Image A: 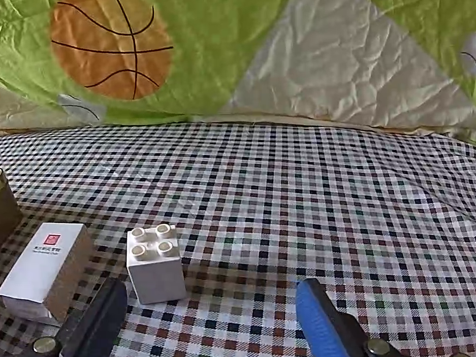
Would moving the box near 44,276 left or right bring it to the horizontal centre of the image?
right
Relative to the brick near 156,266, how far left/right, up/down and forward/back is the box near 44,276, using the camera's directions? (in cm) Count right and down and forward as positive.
[-7.6, +1.2, +0.5]
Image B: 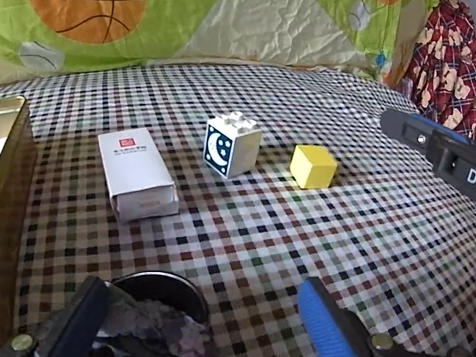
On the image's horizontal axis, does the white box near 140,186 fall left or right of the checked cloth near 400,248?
left
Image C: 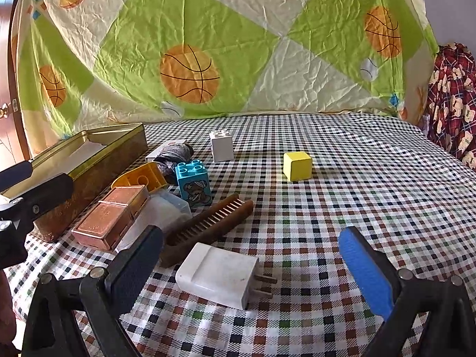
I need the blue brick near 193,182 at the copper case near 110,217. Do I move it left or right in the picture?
left
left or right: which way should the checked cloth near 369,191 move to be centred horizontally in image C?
left
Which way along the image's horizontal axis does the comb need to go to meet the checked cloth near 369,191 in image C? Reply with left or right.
right
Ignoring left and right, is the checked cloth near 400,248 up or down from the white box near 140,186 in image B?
down
